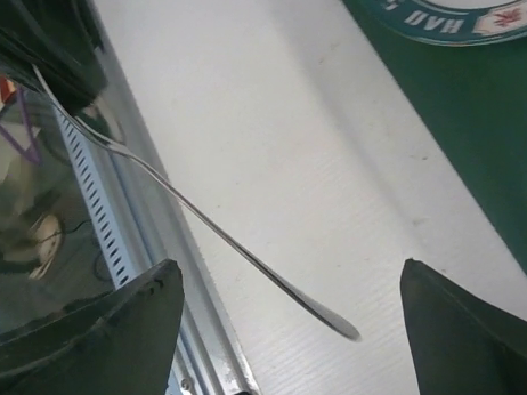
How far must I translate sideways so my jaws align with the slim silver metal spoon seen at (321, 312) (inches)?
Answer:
Just about 0.8 inches to the right.
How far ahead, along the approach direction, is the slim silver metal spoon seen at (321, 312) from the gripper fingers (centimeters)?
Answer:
About 10.0 centimeters.
